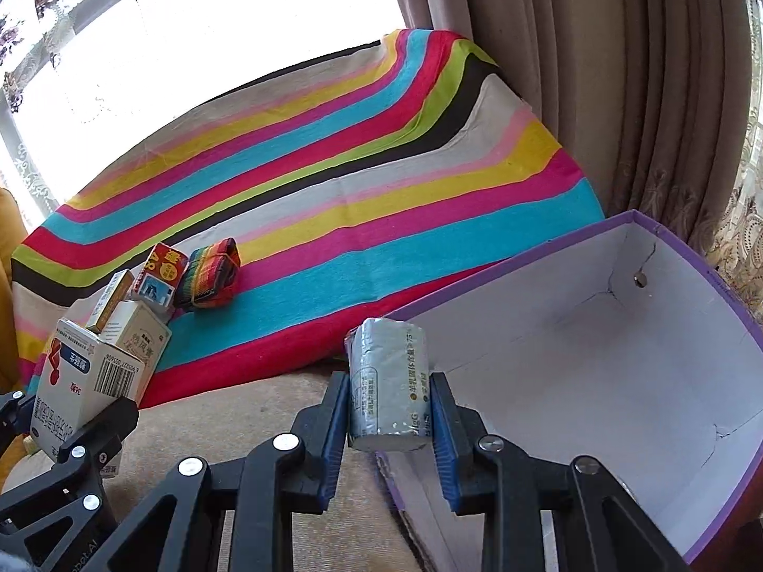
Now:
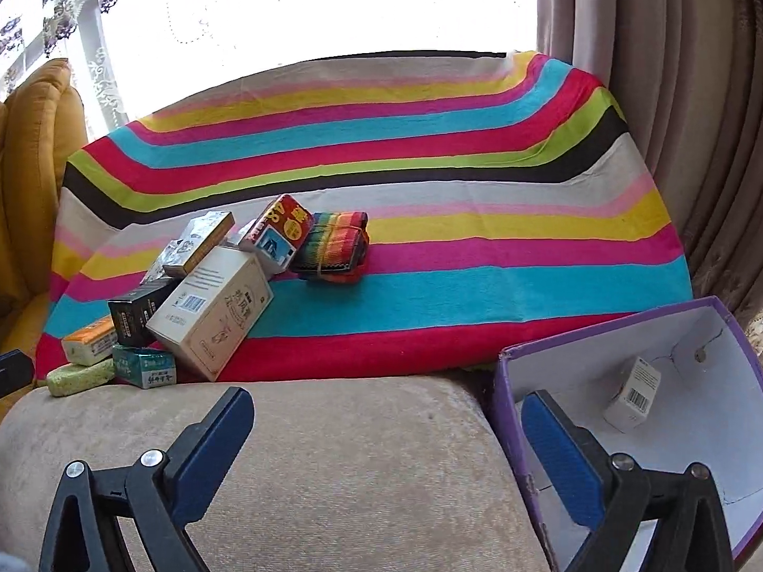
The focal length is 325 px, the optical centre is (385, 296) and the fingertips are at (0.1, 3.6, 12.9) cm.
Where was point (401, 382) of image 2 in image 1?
[260, 384]
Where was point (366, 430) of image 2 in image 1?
[201, 428]
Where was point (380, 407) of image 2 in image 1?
[223, 408]
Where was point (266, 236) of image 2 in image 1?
[146, 283]
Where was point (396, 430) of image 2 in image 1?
[226, 425]
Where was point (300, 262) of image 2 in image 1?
[181, 297]
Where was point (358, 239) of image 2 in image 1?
[222, 264]
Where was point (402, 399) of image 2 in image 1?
[246, 398]
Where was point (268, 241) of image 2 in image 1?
[149, 287]
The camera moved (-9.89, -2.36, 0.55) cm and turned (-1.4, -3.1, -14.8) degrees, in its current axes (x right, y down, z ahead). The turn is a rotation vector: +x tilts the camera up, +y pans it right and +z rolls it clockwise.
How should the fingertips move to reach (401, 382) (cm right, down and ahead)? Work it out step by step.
Match in image 1: (260, 384)
Lens distortion: too large to triangulate
Estimated depth: about 20.5 cm
Right of the camera = (x - centre x) * depth / focal length = (401 - 385) * 20.5 / 325 = 1.0 cm
Down from the camera = (y - centre y) * depth / focal length = (382 - 296) * 20.5 / 325 = 5.4 cm
From the fingertips = (right, down, depth) - fingertips = (1.0, 5.4, 20.5) - (0.1, 3.6, 12.9) = (0.9, 1.8, 7.6) cm
Would the fingertips close on that exact spot? no
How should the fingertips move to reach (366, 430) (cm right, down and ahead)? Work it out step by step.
Match in image 1: (201, 428)
Lens distortion: too large to triangulate
Estimated depth: about 15.0 cm
Right of the camera: about -1.0 cm
Down from the camera: about 6.6 cm
From the fingertips = (right, down, depth) - fingertips = (-1.0, 6.6, 15.0) - (0.1, 3.6, 12.9) = (-1.1, 3.0, 2.1) cm
Would the fingertips close on that exact spot? no
